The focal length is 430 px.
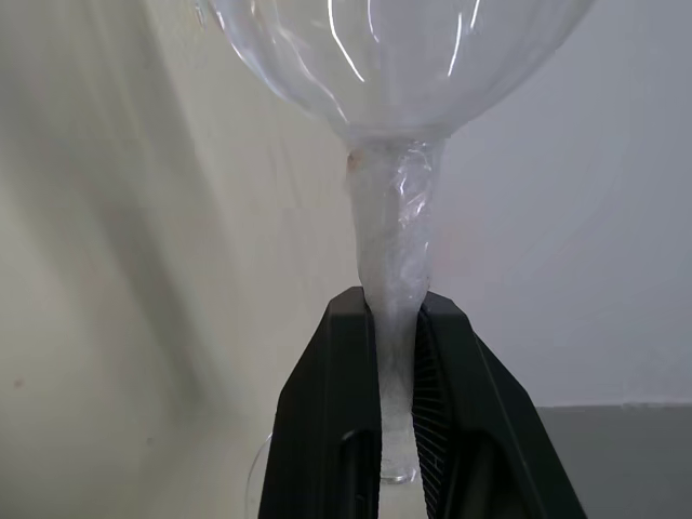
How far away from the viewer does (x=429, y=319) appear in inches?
2.99

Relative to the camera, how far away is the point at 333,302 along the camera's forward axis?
8.3 centimetres

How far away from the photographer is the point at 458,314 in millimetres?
78

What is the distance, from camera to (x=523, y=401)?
0.214 ft

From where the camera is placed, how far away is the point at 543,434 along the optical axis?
0.06 meters

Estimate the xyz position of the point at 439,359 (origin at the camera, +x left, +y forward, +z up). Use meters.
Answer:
(-0.016, 0.068, -0.016)

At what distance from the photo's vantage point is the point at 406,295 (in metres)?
0.08

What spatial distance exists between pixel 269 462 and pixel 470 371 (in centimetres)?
3.3

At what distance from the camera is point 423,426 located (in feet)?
0.24

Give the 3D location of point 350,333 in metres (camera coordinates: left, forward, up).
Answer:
(-0.002, 0.073, -0.013)

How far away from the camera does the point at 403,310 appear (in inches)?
3.16

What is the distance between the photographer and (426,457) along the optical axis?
2.85 inches

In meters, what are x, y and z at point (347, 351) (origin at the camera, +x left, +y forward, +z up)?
(-0.001, 0.070, -0.015)
